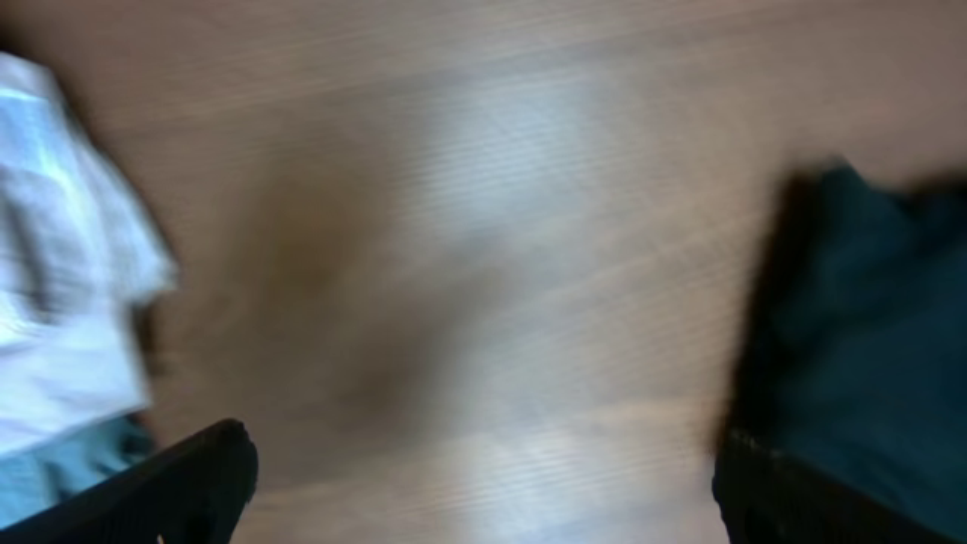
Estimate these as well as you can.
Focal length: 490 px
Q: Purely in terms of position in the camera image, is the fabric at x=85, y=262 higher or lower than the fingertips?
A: higher
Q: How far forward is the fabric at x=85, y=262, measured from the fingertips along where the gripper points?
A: 135 millimetres
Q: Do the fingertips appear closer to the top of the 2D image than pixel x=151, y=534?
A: yes
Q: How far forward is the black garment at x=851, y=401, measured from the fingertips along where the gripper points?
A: 168 millimetres
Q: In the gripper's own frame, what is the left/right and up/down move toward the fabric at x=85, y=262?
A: left 187 millimetres, down 23 millimetres
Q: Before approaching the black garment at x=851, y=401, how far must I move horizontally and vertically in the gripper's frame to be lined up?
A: right 230 millimetres, down 134 millimetres
